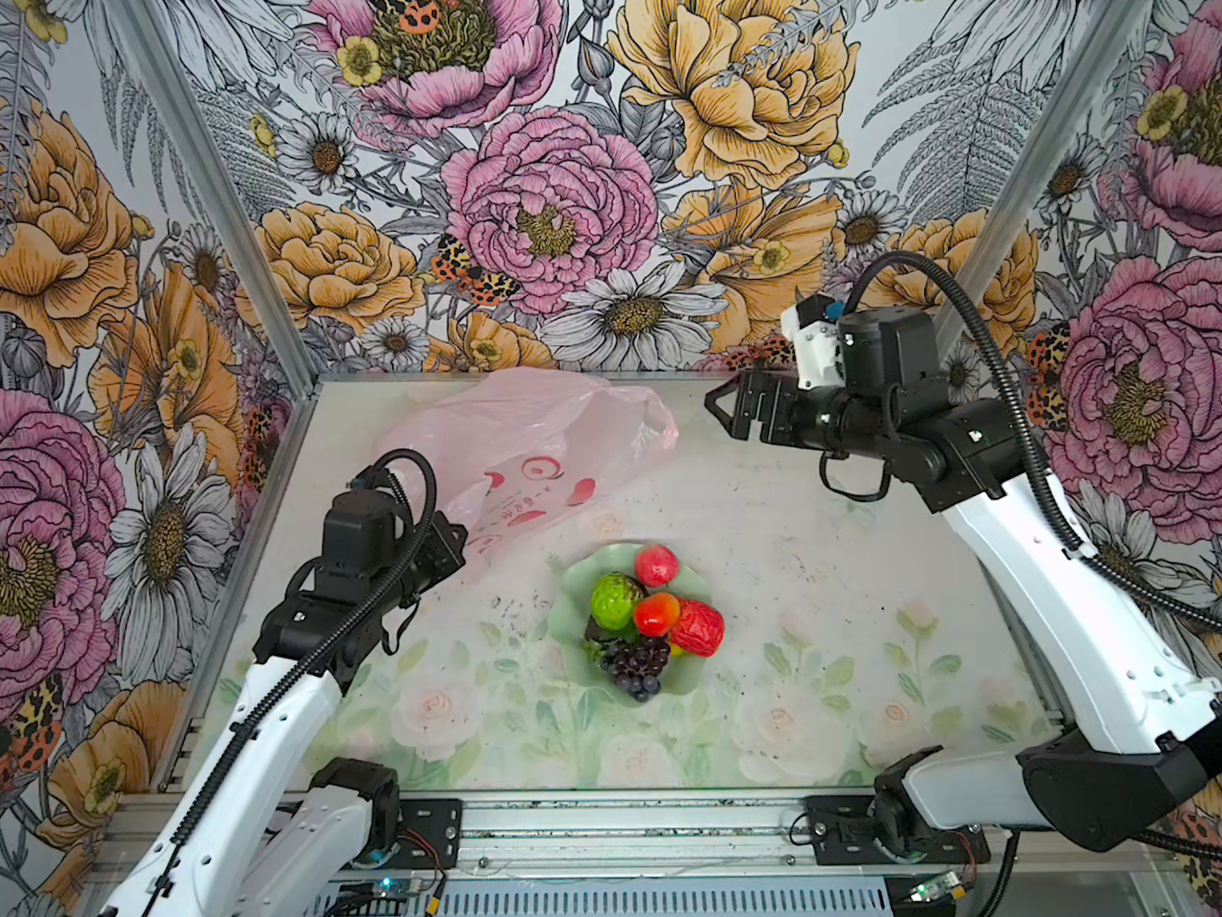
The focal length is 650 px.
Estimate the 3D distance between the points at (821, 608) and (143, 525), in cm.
92.5
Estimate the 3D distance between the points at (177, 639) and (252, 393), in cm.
41.3
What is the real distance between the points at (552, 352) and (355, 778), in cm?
80.0
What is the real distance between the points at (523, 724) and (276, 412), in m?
0.735
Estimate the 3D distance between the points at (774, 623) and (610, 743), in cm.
29.0
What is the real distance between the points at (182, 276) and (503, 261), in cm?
47.3
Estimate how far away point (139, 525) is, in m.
0.818
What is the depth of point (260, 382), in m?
1.131
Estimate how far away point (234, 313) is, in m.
1.050
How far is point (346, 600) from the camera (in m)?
0.581
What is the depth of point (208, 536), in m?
0.970
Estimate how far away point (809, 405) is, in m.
0.596
